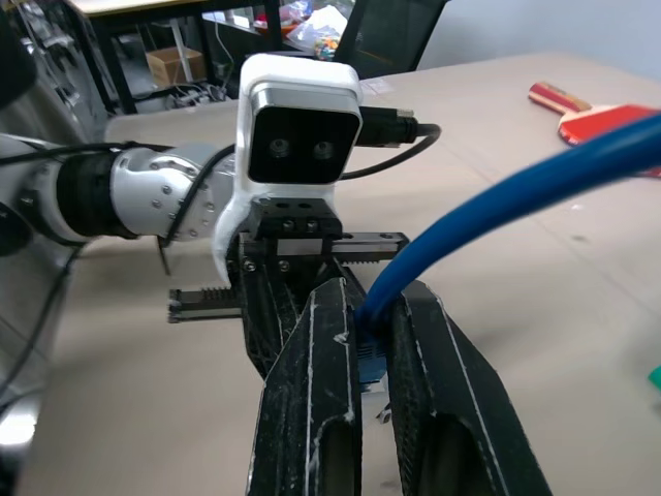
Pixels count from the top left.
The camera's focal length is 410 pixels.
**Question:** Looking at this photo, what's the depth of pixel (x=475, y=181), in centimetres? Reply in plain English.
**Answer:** Pixel (x=475, y=181) lies at roughly 39.2 cm from the camera.

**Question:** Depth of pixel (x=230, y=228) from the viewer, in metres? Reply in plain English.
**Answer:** Relative to the camera, pixel (x=230, y=228) sits at a depth of 0.186 m.

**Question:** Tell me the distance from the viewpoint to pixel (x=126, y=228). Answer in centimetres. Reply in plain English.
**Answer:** Relative to the camera, pixel (x=126, y=228) sits at a depth of 26.5 cm.

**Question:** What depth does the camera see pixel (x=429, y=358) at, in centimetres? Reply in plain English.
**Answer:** Measured from the camera, pixel (x=429, y=358) is 6.5 cm away.

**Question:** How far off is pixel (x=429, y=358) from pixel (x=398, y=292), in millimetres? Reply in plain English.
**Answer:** The direct distance between pixel (x=398, y=292) and pixel (x=429, y=358) works out to 14 mm.

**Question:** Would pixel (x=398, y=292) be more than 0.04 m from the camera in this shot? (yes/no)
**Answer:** yes

